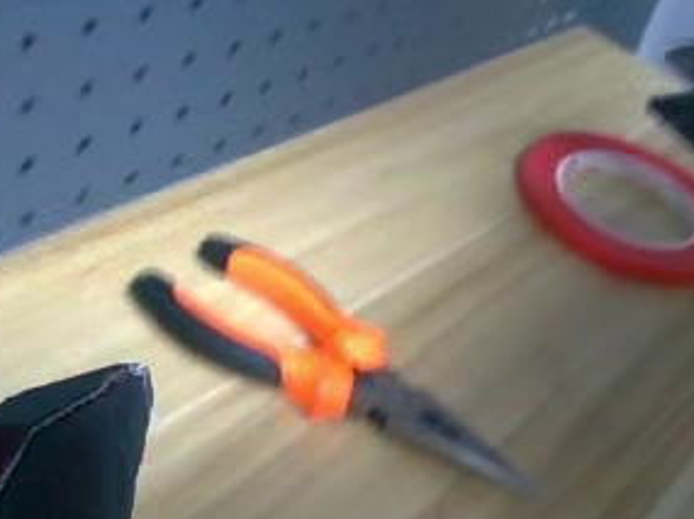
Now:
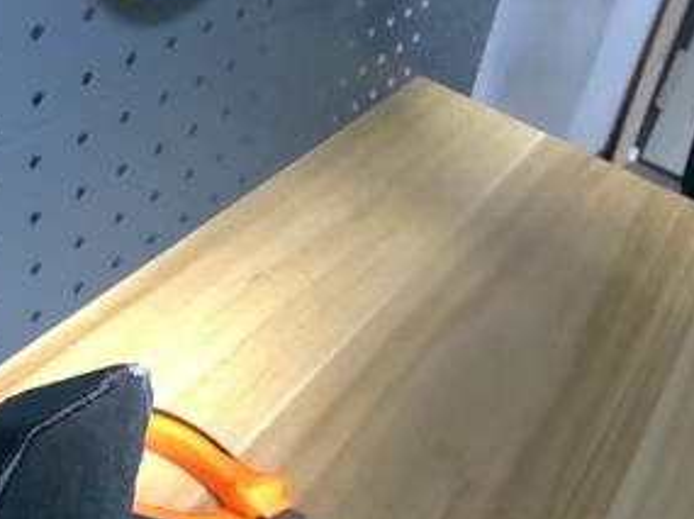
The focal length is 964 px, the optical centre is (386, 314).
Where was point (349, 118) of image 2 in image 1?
[504, 50]
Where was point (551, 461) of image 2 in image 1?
[654, 382]
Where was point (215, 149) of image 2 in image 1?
[368, 43]
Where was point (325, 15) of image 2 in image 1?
out of view
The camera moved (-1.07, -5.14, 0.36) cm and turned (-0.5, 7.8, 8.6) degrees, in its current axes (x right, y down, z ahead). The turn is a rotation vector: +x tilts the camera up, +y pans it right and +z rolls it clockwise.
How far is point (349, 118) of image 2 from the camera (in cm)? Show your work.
In image 1: (504, 50)
Lens distortion: small
Without the rotation = (504, 50) rotated by (0.5, -7.8, -8.6) degrees = (332, 37)
Parallax in y = 37 - 118 = -81 px
Pixels from centre = 37 - 314 = -277 px
Depth = (focal length * move down - pixels from centre * move ahead) / parallax = (964 * (-5.14) - (-277) * 0.36) / (-81) = (-4954.96 - (-99.72)) / (-81) = -4855.24 / (-81) = 59.9 cm
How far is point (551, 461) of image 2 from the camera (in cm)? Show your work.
In image 1: (654, 382)
Lens distortion: small
Without the rotation = (654, 382) rotated by (0.5, -7.8, -8.6) degrees = (524, 342)
Parallax in y = 342 - 461 = -119 px
Pixels from centre = 342 - 314 = 28 px
Depth = (focal length * move down - pixels from centre * move ahead) / parallax = (964 * (-5.14) - 28 * 0.36) / (-119) = (-4954.96 - 10.08) / (-119) = -4965.04 / (-119) = 41.7 cm
